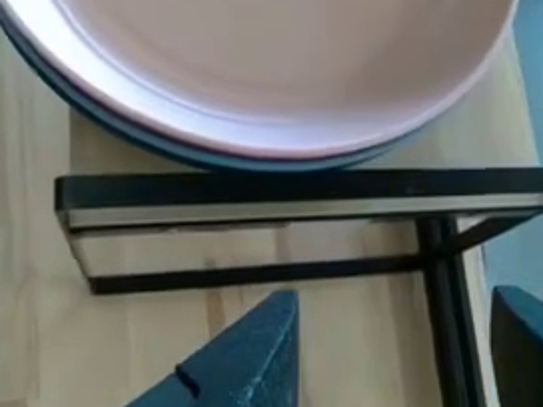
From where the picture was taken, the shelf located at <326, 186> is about 23 centimetres away.
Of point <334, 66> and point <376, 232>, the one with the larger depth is point <376, 232>.
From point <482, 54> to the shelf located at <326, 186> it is 8 centimetres.
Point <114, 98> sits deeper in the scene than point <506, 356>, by 11 centimetres.
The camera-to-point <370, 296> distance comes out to 41 centimetres.
